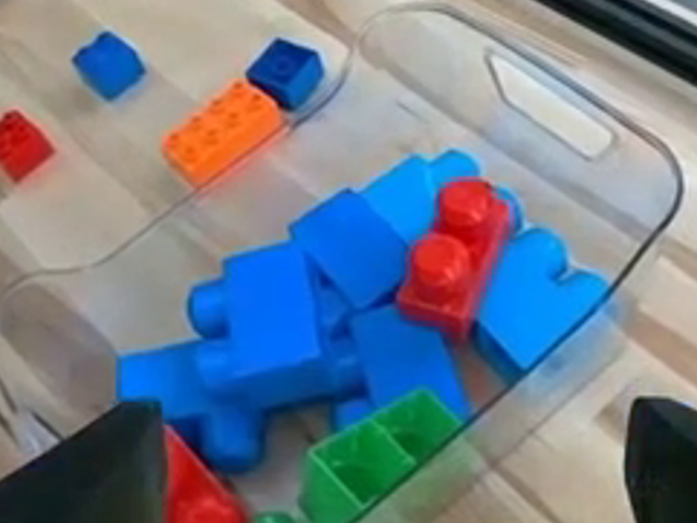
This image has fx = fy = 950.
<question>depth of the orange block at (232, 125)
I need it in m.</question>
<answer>Depth: 0.538 m.</answer>
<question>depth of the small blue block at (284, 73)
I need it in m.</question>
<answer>Depth: 0.547 m.</answer>
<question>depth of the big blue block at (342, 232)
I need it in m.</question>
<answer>Depth: 0.450 m.</answer>
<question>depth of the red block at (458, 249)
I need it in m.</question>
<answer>Depth: 0.407 m.</answer>
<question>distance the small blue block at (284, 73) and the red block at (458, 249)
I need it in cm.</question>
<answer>roughly 19.3 cm</answer>
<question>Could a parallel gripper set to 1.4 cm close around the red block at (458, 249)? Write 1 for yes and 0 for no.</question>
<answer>0</answer>
